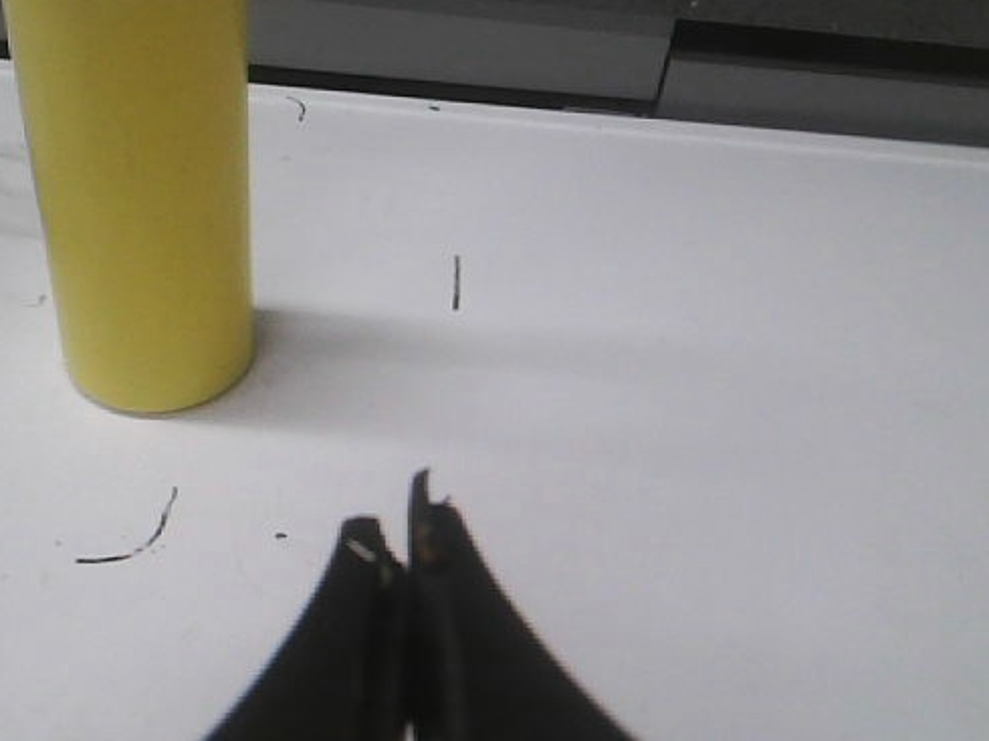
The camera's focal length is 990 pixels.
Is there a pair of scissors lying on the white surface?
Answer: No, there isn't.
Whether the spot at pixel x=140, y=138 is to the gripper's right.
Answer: No.
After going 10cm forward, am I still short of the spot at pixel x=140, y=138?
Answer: Yes.
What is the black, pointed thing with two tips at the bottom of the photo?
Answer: It is the gripper, with its two fingers close together.
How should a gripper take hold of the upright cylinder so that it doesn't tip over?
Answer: Grip it gently around its sides.
